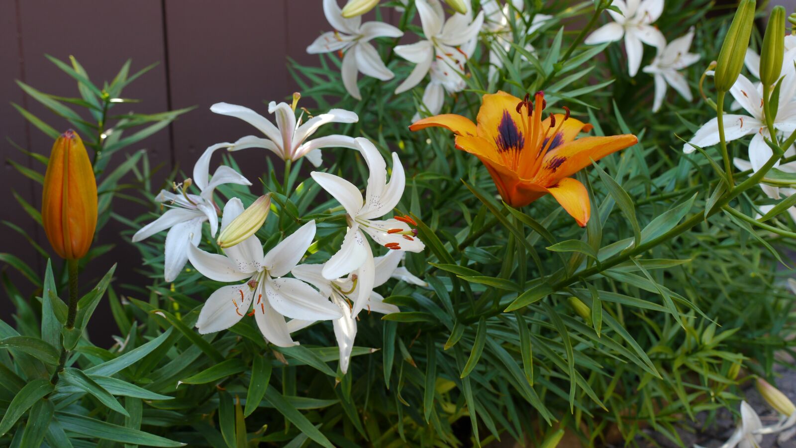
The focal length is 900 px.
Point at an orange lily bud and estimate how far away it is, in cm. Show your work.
Position in the image: (70, 197)
Edge pixels: (68, 131), (70, 258)
Size in the image = √((70 - 68)² + (258 - 131)²) = 127 px
Real size ≈ 8.0 cm
Depth = focal length × real size / size in the image = 900 × 8.0 / 127 = 56.7 cm
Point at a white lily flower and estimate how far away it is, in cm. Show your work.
Position in the image: (368, 220)
Edge pixels: (355, 315), (372, 144)
Size in the image = √((372 - 355)² + (315 - 144)²) = 172 px
Real size ≈ 12.8 cm
Depth = focal length × real size / size in the image = 900 × 12.8 / 172 = 67.0 cm
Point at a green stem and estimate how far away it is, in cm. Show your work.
Position in the image: (69, 314)
Edge pixels: (55, 383), (75, 260)
Size in the image = √((75 - 55)² + (383 - 260)²) = 125 px
Real size ≈ 8.4 cm
Depth = focal length × real size / size in the image = 900 × 8.4 / 125 = 60.5 cm
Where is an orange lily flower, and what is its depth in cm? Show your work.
Position in the image: (530, 149)
Edge pixels: (419, 120), (583, 168)
Size in the image = √((583 - 419)² + (168 - 120)²) = 171 px
Real size ≈ 13.2 cm
Depth = focal length × real size / size in the image = 900 × 13.2 / 171 = 69.5 cm
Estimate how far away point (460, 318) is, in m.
0.788
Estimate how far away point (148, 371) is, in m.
0.773
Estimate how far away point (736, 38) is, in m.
0.611
